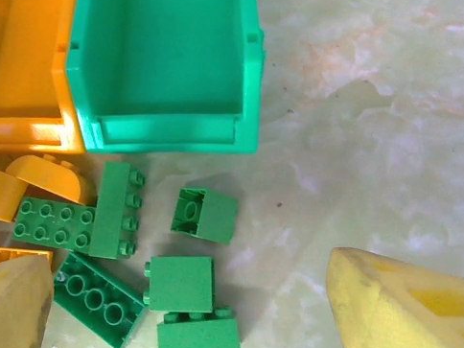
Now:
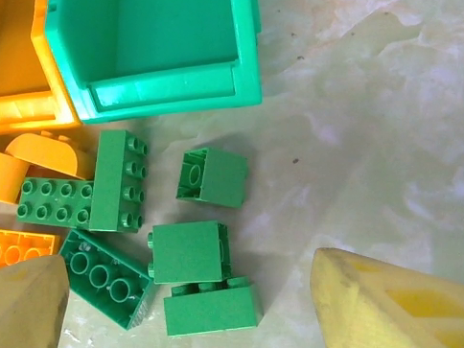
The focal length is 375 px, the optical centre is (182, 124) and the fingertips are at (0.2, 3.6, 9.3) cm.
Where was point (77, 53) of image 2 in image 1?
[92, 88]
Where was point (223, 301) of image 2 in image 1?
[212, 330]
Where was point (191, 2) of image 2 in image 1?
[195, 45]
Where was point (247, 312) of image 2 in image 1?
[233, 341]
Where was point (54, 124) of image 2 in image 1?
[58, 149]
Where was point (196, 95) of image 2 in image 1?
[198, 139]
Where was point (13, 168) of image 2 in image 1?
[14, 187]
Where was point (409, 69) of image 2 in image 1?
[381, 134]
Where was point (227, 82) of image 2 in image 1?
[229, 132]
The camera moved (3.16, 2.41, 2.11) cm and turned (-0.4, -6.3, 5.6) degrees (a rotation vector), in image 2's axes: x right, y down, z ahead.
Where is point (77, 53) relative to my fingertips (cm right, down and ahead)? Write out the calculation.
Same point in image 1: (92, 88)
Lens distortion: small
Corrected for the turn = (92, 88) rotated by (0.4, 6.3, -5.6) degrees = (131, 93)
Shift in x = 131 − 77 = 54 px
Pixels from centre = 131 − 182 = -51 px
Depth = (focal length × move right − pixels from centre × move ahead) ÷ shift = (375 × 3.16 − (-51) × 2.11) ÷ 54 = (1185 − (-107.61)) ÷ 54 = 1292.61 ÷ 54 = 23.9 cm
Right of the camera = (x − centre x) × depth ÷ focal length = (77 − 182) × 23.9 ÷ 375 = -6.7 cm
Down from the camera = (y − centre y) × depth ÷ focal length = (53 − 124) × 23.9 ÷ 375 = -4.5 cm
Offset = (right, down, depth) − fingertips = (-6.7, -4.5, 23.9) − (0.2, 3.6, 9.3) = (-6.9, -8.1, 14.6) cm
Between the fingers? no
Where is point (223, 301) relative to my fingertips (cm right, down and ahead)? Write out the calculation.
Same point in image 1: (212, 330)
Lens distortion: small
Corrected for the turn = (212, 330) rotated by (0.4, 6.3, -5.6) degrees = (274, 324)
Shift in x = 274 − 223 = 51 px
Pixels from centre = 274 − 182 = 92 px
Depth = (focal length × move right − pixels from centre × move ahead) ÷ shift = (375 × 3.16 − 92 × 2.11) ÷ 51 = (1185 − 194.12) ÷ 51 = 990.88 ÷ 51 = 19.4 cm
Right of the camera = (x − centre x) × depth ÷ focal length = (223 − 182) × 19.4 ÷ 375 = 2.1 cm
Down from the camera = (y − centre y) × depth ÷ focal length = (301 − 124) × 19.4 ÷ 375 = 9.2 cm
Offset = (right, down, depth) − fingertips = (2.1, 9.2, 19.4) − (0.2, 3.6, 9.3) = (1.9, 5.6, 10.1) cm
Between the fingers? no
